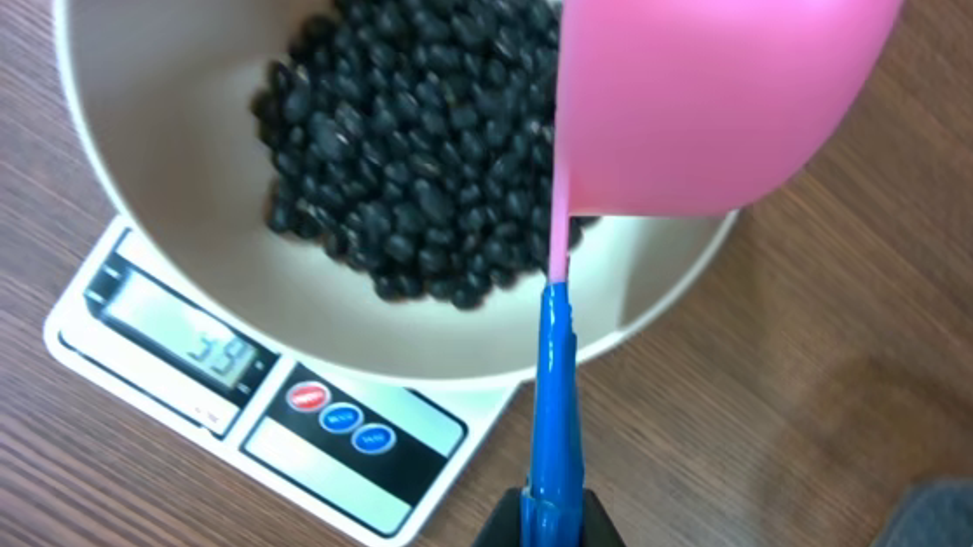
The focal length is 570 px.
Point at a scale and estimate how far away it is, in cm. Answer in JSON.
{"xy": [358, 446], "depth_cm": 21.3}
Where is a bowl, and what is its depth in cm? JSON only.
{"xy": [164, 56], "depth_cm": 14.7}
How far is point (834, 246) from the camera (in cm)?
26.7
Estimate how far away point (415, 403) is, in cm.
21.5
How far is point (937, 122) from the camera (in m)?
0.277
